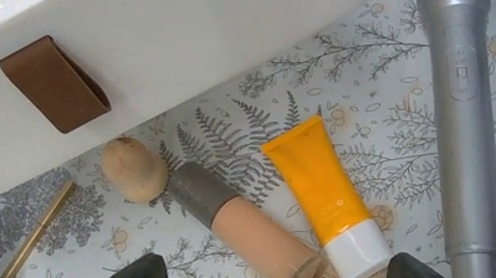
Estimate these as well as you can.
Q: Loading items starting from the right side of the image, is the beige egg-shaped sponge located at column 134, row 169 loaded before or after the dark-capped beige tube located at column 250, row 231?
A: after
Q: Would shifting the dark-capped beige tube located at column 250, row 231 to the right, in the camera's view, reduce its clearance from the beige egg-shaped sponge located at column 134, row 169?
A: no
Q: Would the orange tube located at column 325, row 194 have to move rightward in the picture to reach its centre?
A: no
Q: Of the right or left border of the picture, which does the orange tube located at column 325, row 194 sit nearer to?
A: right
